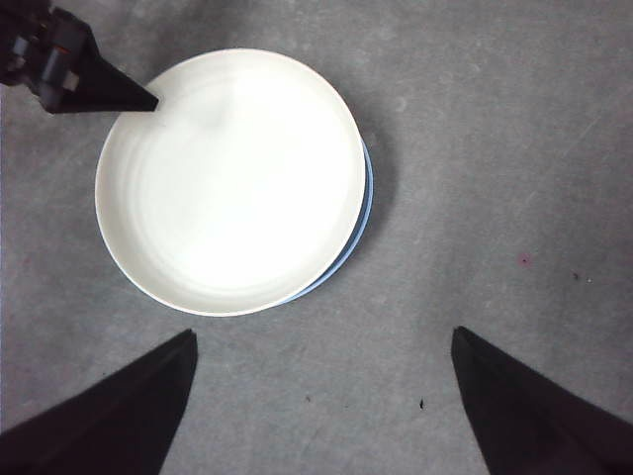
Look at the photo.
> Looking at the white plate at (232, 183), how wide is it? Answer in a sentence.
For the white plate at (232, 183), the width is 21.2 cm.
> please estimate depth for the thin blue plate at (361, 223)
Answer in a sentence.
The range from the camera to the thin blue plate at (361, 223) is 34.6 cm.
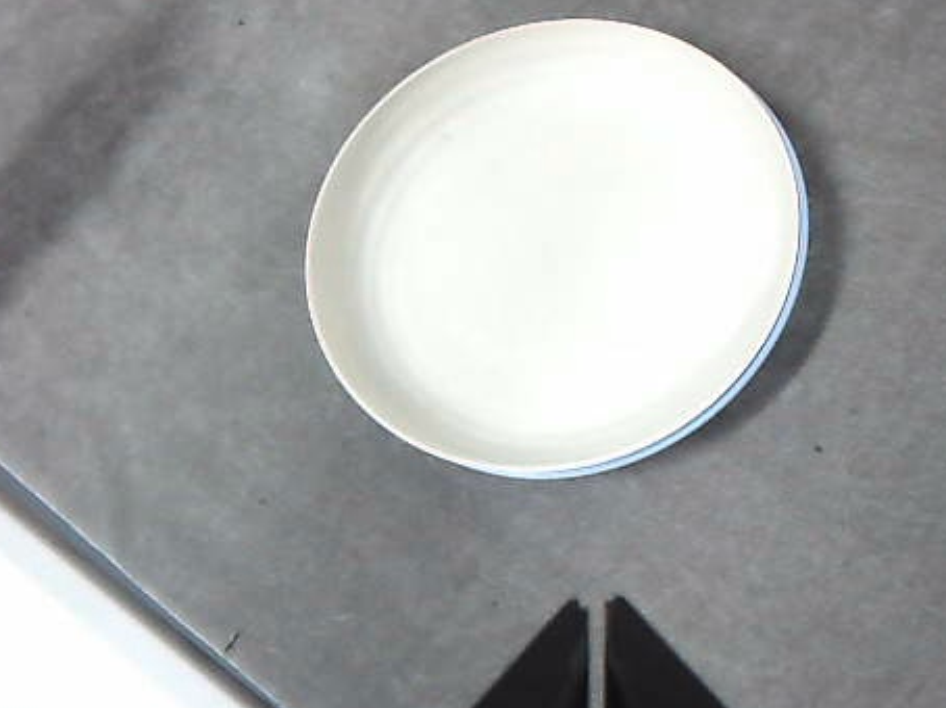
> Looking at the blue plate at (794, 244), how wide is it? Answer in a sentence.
For the blue plate at (794, 244), the width is 21.2 cm.
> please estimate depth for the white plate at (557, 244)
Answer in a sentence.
The range from the camera to the white plate at (557, 244) is 40.6 cm.
